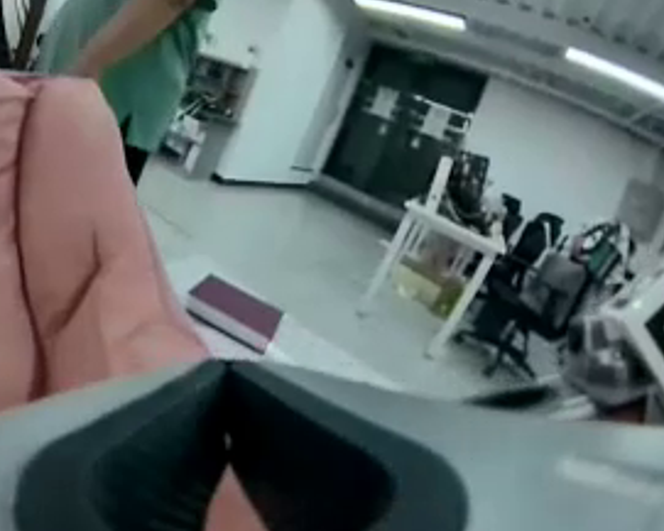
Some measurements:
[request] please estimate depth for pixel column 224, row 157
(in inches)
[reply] 137.4 in
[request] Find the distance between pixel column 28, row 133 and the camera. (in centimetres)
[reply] 38.8 cm
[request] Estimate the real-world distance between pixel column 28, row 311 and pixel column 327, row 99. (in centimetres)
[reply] 467.2 cm
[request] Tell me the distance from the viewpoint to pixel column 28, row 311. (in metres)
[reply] 0.413 m
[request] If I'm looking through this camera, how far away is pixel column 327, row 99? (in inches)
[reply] 177.6 in
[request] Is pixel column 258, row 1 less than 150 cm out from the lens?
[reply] nope
